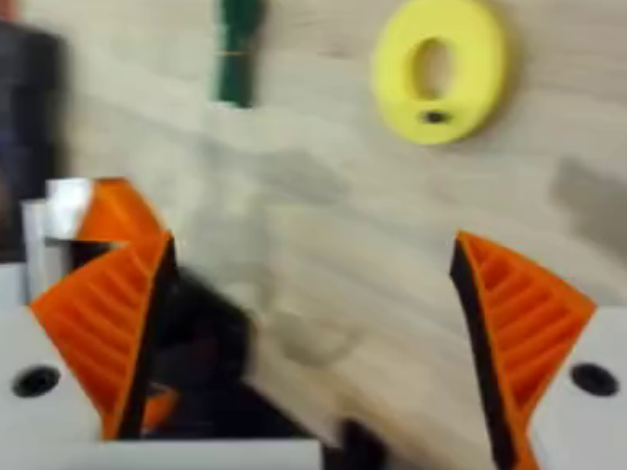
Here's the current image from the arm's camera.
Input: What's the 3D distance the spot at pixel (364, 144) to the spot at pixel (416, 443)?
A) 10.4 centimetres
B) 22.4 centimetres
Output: B
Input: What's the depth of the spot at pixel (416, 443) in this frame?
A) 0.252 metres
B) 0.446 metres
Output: B
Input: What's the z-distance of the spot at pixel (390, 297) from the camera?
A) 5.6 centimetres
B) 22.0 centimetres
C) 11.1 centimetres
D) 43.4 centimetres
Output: D
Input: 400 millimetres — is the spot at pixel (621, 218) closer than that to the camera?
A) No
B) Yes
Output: B
